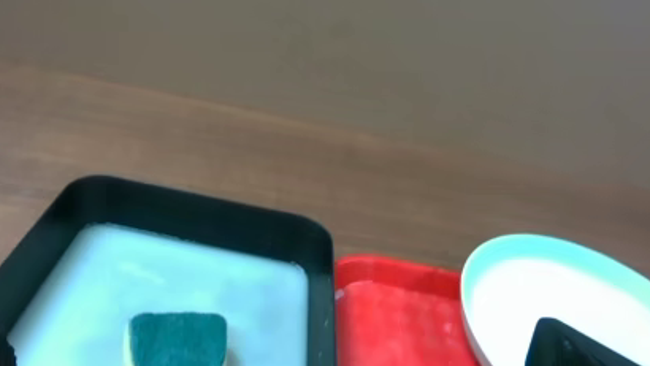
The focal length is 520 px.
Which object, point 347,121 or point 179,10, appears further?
point 347,121

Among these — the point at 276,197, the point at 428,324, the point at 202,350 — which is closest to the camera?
the point at 202,350

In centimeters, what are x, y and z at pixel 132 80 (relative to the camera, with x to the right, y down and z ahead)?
(-23.1, -12.4, 59.3)

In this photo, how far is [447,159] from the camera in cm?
62.3

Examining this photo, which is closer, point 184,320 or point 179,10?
point 184,320

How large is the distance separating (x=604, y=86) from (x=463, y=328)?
386mm

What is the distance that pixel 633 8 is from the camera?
569mm

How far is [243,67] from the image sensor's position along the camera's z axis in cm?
59.0

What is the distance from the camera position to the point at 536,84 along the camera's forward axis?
61.0cm

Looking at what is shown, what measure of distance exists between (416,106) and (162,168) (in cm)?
31.1

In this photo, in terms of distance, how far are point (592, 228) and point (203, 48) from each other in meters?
0.46

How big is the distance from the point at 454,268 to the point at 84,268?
28.7cm

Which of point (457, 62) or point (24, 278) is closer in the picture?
point (24, 278)

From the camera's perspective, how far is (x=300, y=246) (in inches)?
14.78

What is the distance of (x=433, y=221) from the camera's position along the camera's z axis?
0.50 meters

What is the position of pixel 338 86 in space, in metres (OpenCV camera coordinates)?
(0.014, -0.114, 0.605)

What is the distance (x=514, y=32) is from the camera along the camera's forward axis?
0.58 m

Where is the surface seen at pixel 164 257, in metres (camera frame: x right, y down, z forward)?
(-0.115, 0.053, 0.358)

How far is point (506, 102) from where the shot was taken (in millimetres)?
619

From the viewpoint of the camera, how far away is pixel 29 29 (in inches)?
22.03

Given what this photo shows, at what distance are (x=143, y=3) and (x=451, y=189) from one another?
393 mm

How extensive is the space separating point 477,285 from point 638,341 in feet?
0.39

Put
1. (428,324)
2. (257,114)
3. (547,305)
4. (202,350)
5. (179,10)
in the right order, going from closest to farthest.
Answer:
(202,350)
(428,324)
(547,305)
(179,10)
(257,114)
